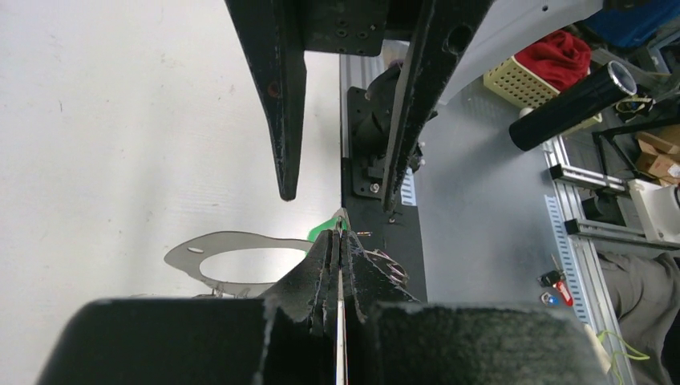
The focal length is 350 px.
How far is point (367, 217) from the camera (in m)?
0.513
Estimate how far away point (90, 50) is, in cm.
42.5
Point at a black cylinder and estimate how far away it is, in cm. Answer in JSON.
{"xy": [608, 84], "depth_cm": 58.7}
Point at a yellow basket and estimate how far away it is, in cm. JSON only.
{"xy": [511, 80], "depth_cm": 73.6}
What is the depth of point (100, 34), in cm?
43.8
